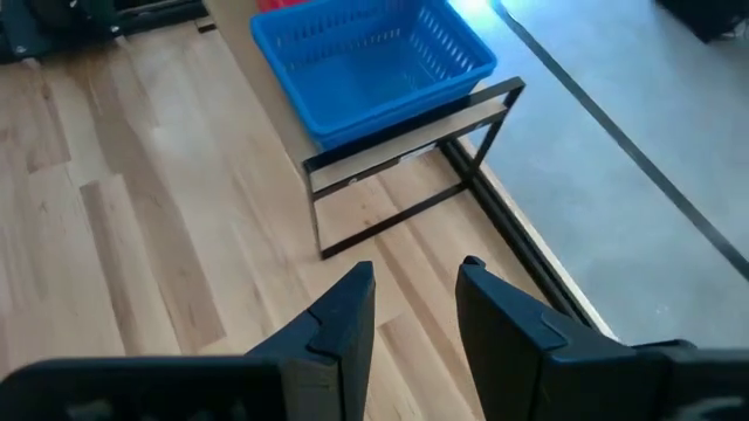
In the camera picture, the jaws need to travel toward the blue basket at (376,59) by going up.
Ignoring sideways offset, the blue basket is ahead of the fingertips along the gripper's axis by 11 inches.
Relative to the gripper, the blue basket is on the left.
